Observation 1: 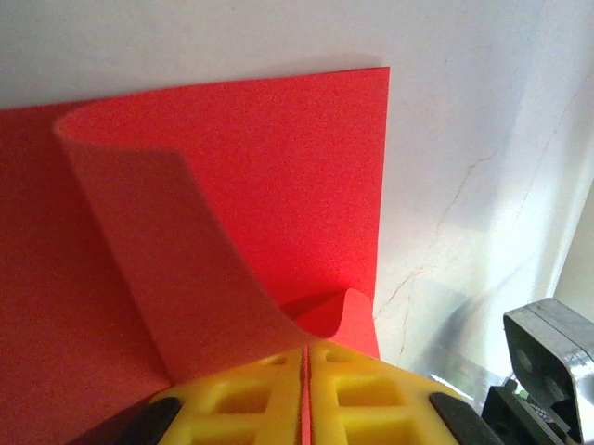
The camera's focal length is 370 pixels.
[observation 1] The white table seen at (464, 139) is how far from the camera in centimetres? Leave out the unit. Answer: 13.0
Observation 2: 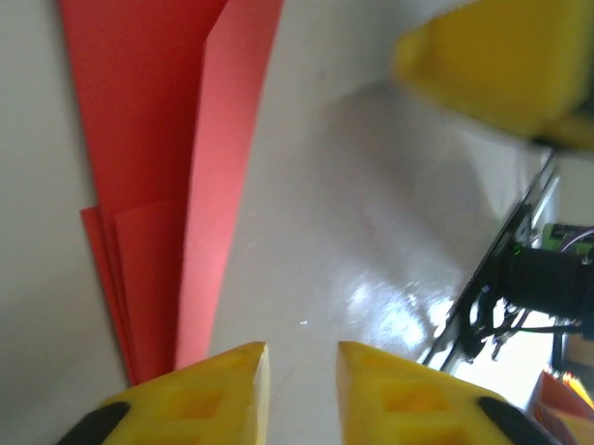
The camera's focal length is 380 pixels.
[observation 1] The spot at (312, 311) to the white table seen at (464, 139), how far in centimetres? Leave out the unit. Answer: 8.6
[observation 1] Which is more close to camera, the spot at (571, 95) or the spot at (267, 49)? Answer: spot at (267, 49)
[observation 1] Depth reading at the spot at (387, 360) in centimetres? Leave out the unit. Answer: 14.0
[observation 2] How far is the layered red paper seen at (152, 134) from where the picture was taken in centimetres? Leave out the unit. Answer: 10.5
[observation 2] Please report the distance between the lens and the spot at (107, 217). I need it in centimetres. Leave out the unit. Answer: 9.8
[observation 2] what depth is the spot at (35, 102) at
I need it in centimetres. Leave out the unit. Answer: 8.5
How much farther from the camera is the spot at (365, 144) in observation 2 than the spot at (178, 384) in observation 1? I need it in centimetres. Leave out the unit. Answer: 11.9
